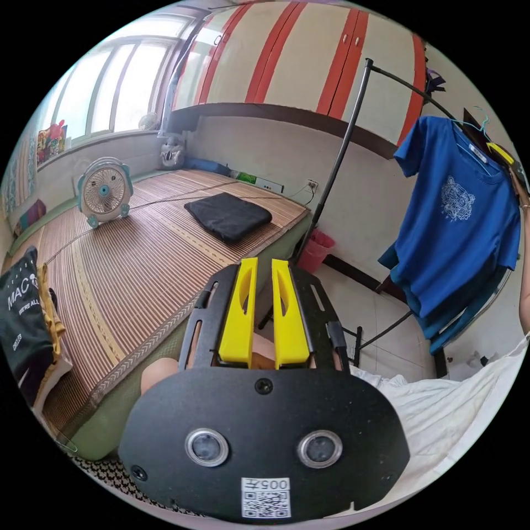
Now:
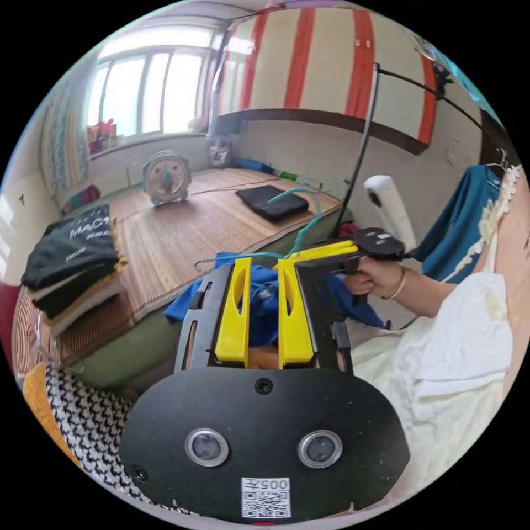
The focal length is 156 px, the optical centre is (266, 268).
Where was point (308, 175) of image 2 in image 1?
[269, 177]
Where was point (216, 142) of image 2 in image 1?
[168, 140]
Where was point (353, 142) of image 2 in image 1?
[321, 142]
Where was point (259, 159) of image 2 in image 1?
[215, 159]
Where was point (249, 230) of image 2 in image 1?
[201, 259]
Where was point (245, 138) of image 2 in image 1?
[202, 136]
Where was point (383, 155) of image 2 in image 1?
[352, 157]
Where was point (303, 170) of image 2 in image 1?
[264, 172]
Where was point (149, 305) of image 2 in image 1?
[103, 385]
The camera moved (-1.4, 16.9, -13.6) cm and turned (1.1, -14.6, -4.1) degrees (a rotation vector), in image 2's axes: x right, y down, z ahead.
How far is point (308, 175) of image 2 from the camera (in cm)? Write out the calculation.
Match in image 1: (269, 177)
Lens distortion: too large to triangulate
Estimated depth: about 182.7 cm
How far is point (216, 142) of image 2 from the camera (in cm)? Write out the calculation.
Match in image 1: (168, 140)
Lens distortion: too large to triangulate
Estimated depth: about 188.5 cm
